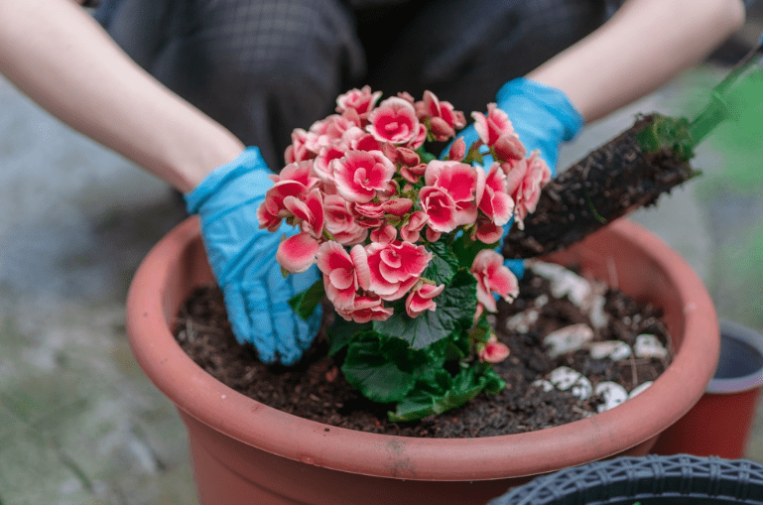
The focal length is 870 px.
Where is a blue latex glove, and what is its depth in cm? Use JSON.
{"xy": [251, 260], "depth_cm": 74.2}
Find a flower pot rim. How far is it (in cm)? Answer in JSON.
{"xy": [405, 447], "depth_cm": 59.6}
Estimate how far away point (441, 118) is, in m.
0.615
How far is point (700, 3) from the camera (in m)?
0.793
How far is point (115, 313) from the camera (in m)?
1.044
